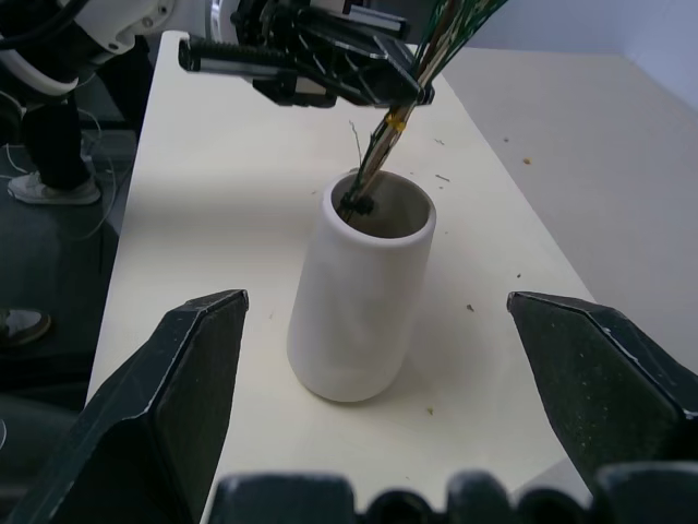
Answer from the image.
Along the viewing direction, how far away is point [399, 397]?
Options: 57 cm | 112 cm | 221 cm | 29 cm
29 cm
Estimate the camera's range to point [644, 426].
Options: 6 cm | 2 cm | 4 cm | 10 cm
6 cm
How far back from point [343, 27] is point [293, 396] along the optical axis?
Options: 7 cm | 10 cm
10 cm
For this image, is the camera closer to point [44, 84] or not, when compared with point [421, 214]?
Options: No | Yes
No
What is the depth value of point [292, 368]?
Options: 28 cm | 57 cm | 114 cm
28 cm
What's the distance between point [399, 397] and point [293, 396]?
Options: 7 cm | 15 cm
7 cm
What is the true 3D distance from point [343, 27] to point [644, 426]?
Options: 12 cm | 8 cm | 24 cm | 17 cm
17 cm
